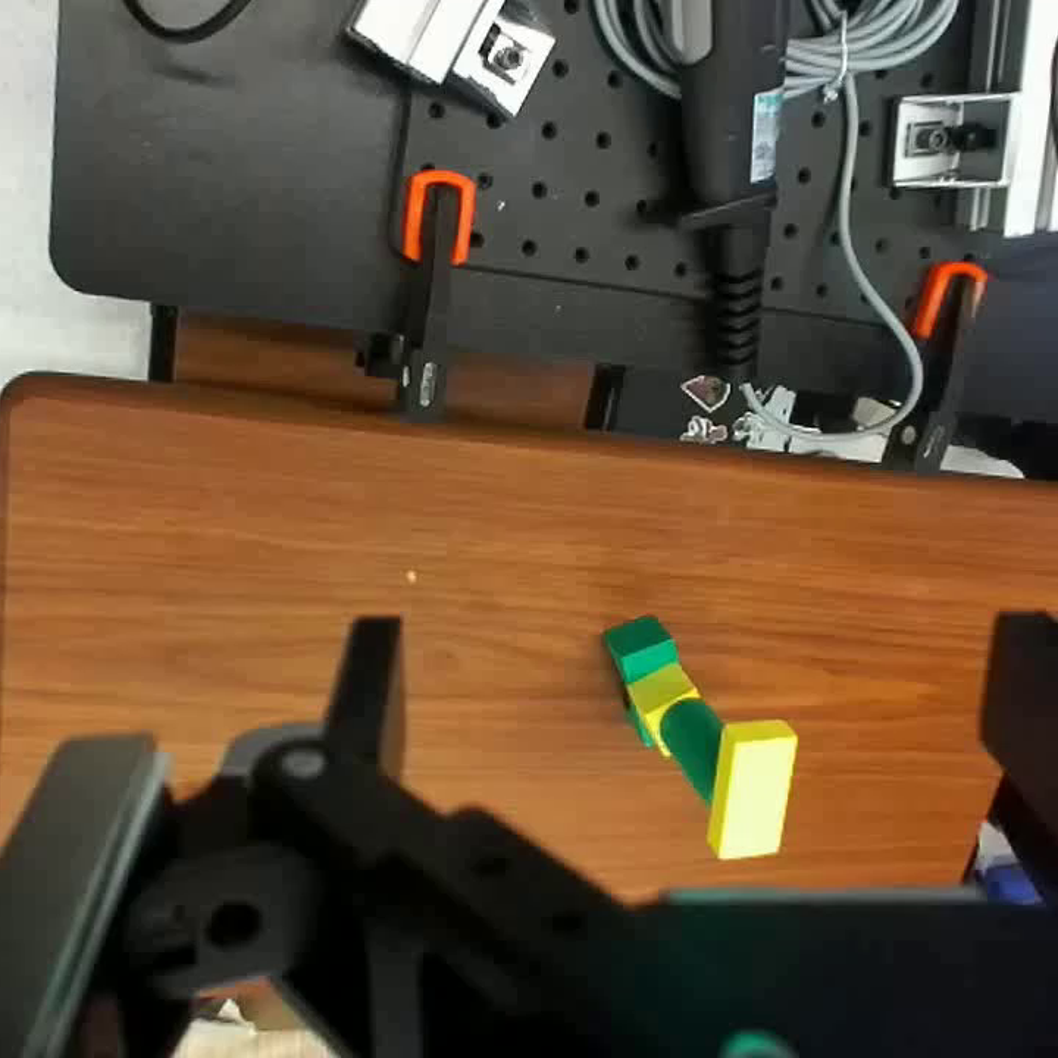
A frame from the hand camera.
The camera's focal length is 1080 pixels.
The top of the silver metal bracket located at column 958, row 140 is four centimetres above the table.
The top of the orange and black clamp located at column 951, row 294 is three centimetres above the table.
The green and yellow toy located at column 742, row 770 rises fifteen centimetres from the table.
